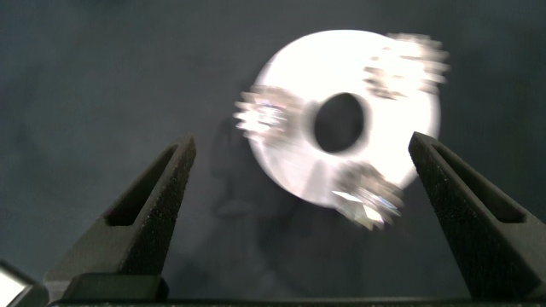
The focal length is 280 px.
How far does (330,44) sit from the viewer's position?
19.9 centimetres

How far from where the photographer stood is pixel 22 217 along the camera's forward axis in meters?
0.26

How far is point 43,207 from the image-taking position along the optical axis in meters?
0.26

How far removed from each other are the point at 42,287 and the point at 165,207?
369 mm

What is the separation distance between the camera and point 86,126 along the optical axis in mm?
235

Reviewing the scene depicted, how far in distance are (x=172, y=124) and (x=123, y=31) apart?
0.266 ft

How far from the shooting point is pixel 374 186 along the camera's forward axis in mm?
197

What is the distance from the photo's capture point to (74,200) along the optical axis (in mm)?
253

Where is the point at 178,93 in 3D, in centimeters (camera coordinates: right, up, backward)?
(-8.0, 4.9, -22.4)

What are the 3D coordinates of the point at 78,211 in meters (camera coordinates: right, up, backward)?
(-0.185, -0.053, -0.255)

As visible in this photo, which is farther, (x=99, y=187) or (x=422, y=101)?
(x=99, y=187)

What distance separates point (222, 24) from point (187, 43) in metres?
0.03

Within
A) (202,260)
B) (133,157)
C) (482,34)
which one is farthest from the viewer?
(202,260)

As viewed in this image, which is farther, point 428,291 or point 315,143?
point 428,291

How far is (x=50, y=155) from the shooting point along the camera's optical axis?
0.798 ft

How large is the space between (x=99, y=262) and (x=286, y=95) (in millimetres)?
167

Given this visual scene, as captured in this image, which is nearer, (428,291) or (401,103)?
(401,103)

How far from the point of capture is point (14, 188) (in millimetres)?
252

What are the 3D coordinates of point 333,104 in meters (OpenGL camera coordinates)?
(0.044, 0.039, -0.216)

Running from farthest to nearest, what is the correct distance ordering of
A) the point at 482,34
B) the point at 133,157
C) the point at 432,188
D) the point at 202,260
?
the point at 202,260 > the point at 133,157 > the point at 482,34 > the point at 432,188

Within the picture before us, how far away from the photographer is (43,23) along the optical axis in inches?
8.55

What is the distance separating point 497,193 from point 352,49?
0.471ft

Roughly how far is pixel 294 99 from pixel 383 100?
67mm
